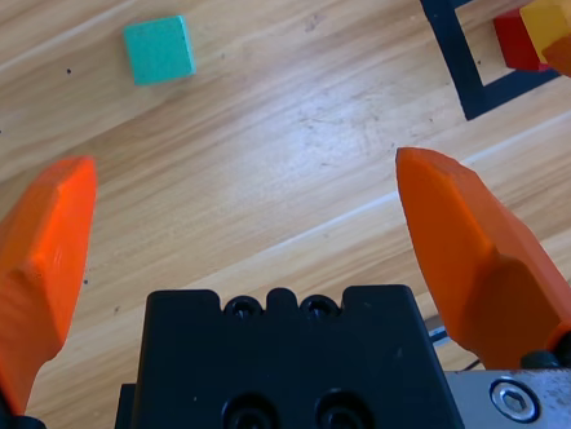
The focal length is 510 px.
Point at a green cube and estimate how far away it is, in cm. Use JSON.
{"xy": [159, 49], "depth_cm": 33.3}
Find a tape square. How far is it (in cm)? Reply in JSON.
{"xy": [488, 23], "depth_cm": 37.2}
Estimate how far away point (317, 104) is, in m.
0.382
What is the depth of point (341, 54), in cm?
37.6
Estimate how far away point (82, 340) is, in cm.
41.6
